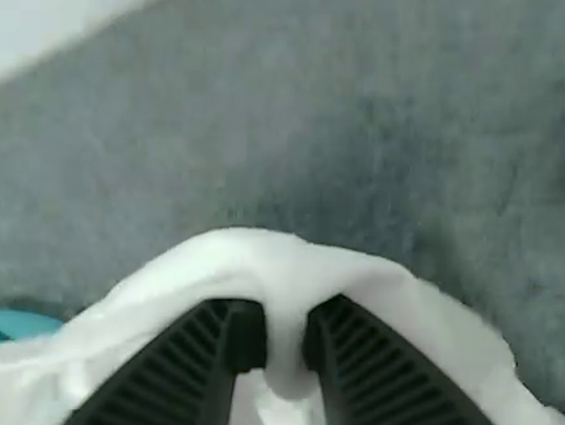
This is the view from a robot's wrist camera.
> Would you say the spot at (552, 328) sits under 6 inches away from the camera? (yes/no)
No.
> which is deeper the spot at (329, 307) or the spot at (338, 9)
spot at (338, 9)
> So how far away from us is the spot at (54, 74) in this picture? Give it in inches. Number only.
17.6
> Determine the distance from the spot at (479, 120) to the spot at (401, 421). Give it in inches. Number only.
12.5
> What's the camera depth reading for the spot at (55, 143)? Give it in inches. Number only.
16.5
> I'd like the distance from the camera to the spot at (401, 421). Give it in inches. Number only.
3.5
